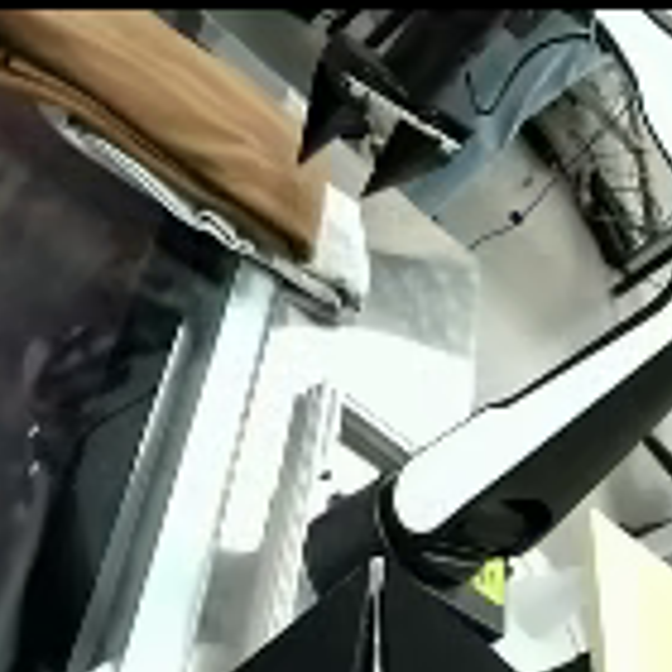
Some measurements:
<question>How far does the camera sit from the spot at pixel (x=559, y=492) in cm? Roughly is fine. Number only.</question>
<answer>69</answer>
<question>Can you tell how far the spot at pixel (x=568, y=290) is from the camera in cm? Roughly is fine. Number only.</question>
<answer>322</answer>
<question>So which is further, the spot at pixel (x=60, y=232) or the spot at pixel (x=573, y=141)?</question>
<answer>spot at pixel (x=573, y=141)</answer>
